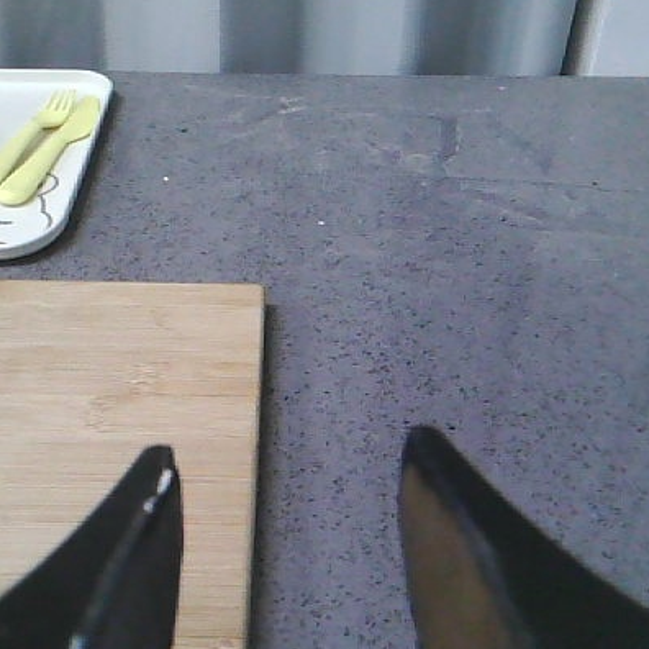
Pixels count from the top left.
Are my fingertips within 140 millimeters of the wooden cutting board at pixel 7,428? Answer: Nope
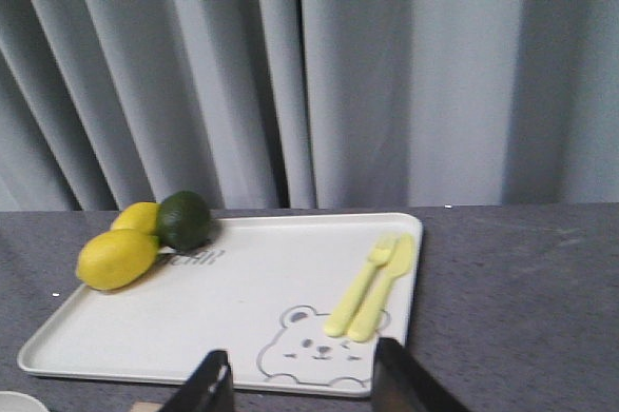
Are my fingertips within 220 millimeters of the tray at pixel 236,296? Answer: Nope
